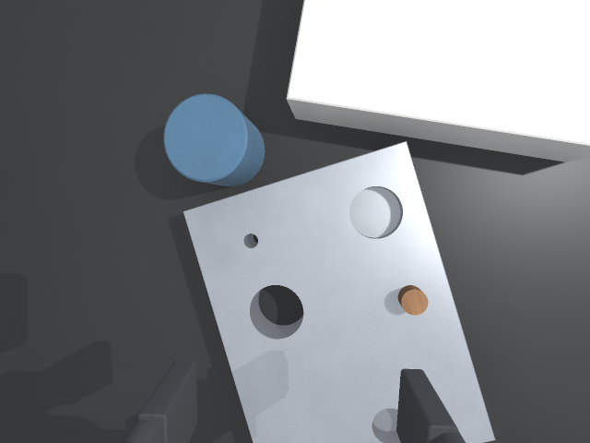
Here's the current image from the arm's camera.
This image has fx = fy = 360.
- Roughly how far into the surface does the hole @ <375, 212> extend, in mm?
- 8 mm
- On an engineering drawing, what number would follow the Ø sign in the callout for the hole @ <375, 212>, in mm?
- 30 mm
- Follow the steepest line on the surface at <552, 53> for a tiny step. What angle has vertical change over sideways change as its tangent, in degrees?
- 0 degrees
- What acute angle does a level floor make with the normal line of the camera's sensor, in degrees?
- 83 degrees
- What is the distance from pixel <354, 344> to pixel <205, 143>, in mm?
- 140 mm
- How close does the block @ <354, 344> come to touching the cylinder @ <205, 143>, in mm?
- 8 mm
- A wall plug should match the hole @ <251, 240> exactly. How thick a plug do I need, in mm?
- 9 mm
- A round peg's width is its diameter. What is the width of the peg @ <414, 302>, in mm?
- 14 mm
